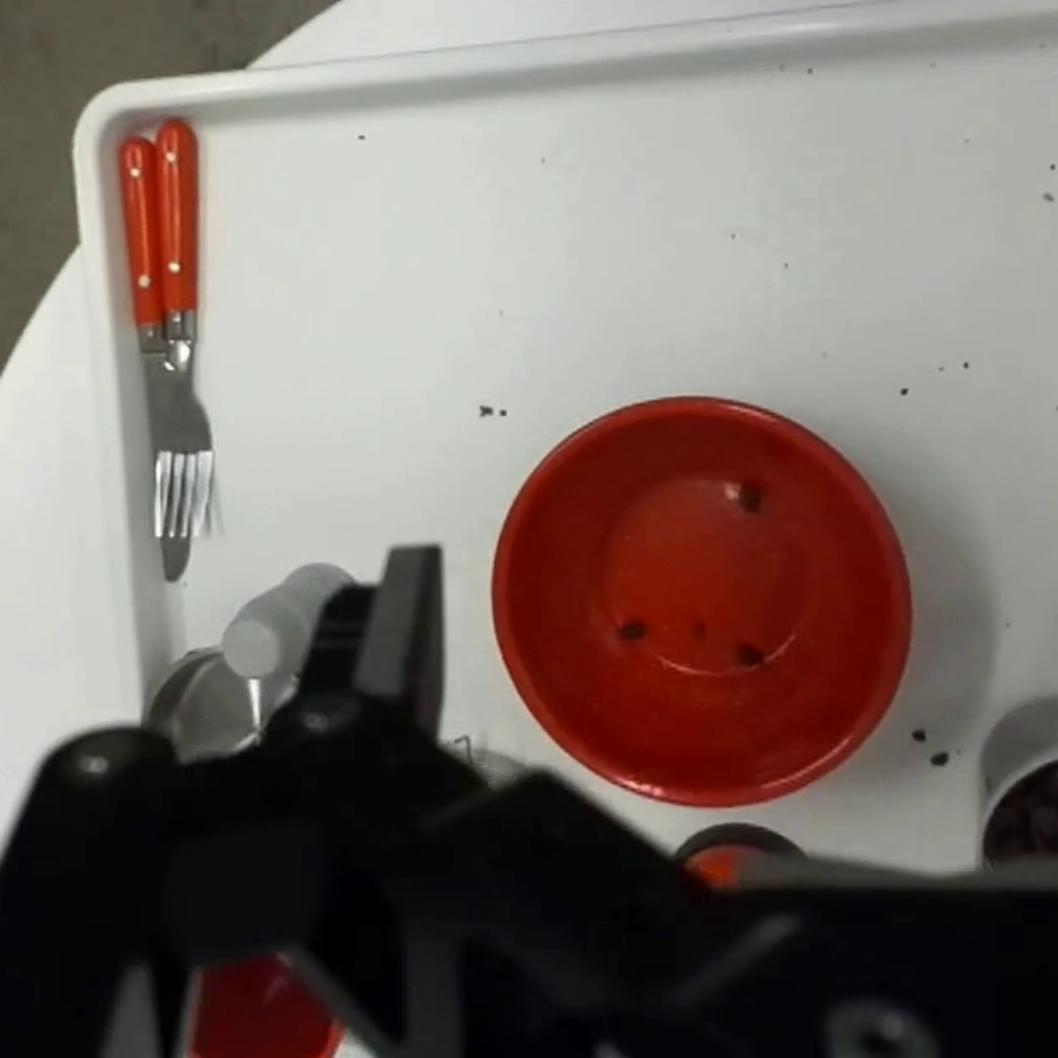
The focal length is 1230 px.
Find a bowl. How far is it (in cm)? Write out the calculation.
Pixel: (701, 600)
Endpoints: (493, 602), (910, 602)
Span in the image = 910 - 493 = 417 px
True span ≈ 16.7 cm
Depth = focal length * true span / span in the image = 1230 * 16.7 / 417 = 49.3 cm
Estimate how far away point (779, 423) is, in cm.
46.5
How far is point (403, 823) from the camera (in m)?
0.099
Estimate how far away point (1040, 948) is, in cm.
9.0
